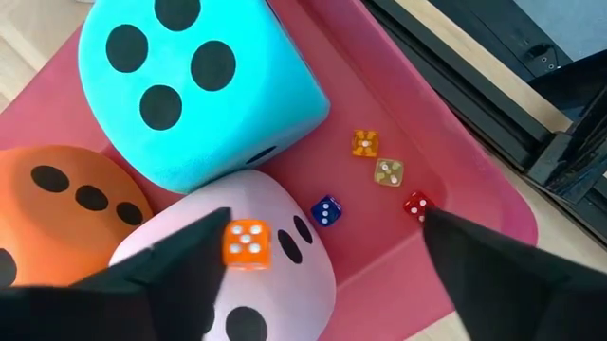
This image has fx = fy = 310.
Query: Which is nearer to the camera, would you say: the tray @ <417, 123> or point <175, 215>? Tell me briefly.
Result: Depth-wise, of the tray @ <417, 123> and point <175, 215>, the nearer is point <175, 215>.
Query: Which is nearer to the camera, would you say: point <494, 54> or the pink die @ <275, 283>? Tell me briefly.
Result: Depth-wise, of point <494, 54> and the pink die @ <275, 283>, the nearer is the pink die @ <275, 283>.
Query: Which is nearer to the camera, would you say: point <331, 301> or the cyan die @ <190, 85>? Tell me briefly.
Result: Depth-wise, of point <331, 301> and the cyan die @ <190, 85>, the nearer is the cyan die @ <190, 85>.
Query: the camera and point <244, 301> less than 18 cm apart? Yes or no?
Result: Yes
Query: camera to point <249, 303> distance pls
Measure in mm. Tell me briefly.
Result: The camera sees point <249, 303> at a depth of 114 mm.
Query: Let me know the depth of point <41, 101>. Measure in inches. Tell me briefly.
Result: Along the camera's viewing axis, point <41, 101> is 6.1 in out.
